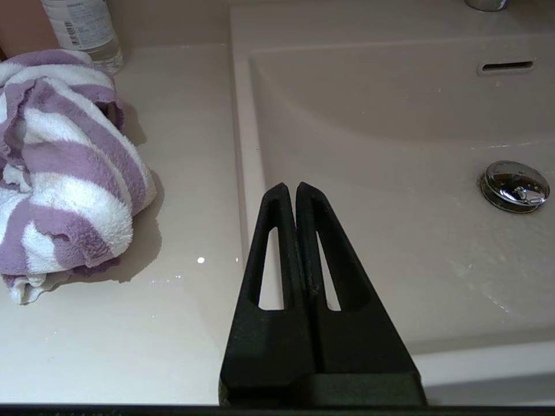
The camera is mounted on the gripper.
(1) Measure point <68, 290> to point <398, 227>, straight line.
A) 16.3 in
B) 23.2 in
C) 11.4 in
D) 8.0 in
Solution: C) 11.4 in
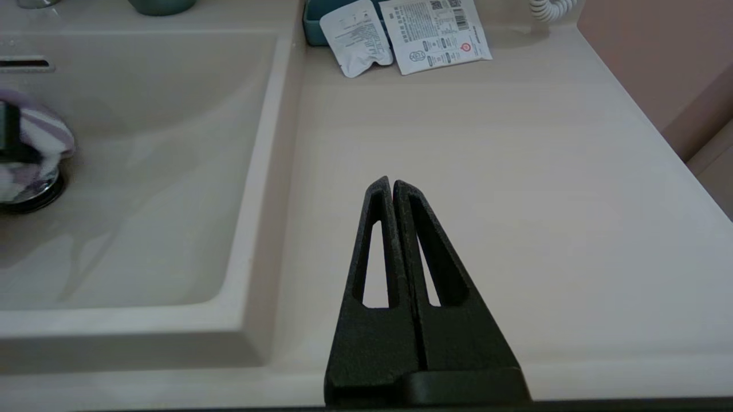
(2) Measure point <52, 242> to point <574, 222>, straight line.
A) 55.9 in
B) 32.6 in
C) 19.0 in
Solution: C) 19.0 in
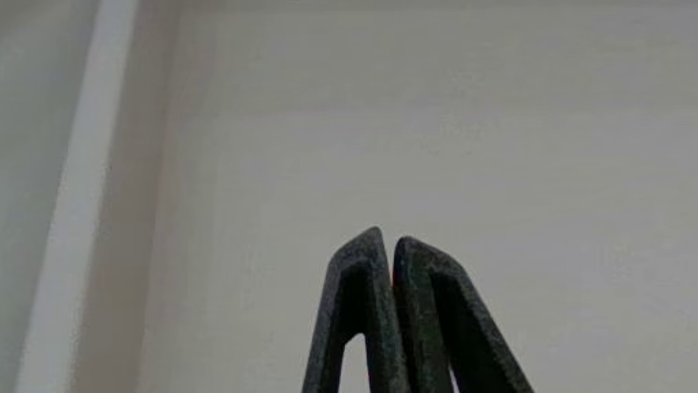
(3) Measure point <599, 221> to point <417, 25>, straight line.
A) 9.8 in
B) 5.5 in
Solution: B) 5.5 in
